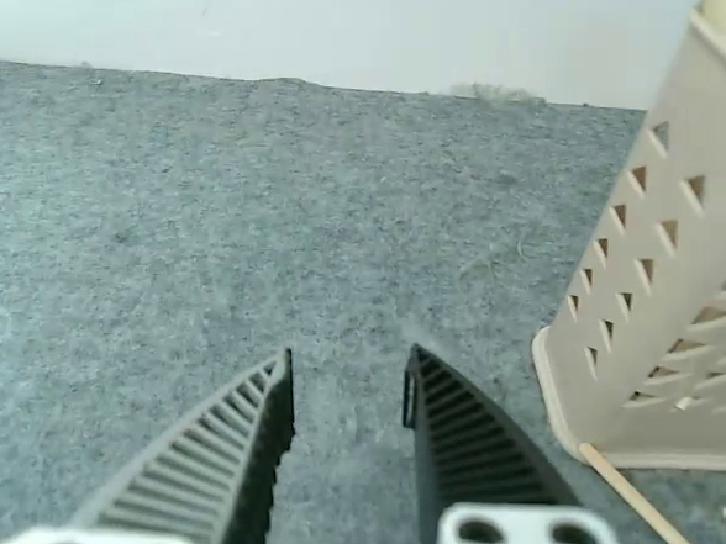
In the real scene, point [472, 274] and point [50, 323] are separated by 20.7 centimetres, point to point.
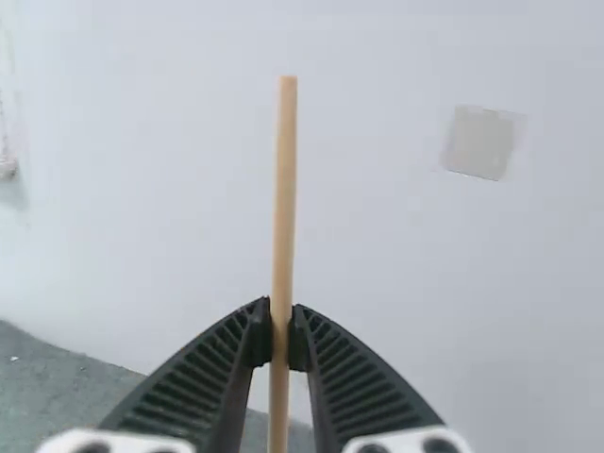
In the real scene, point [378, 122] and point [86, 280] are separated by 44.0 centimetres, point to point.
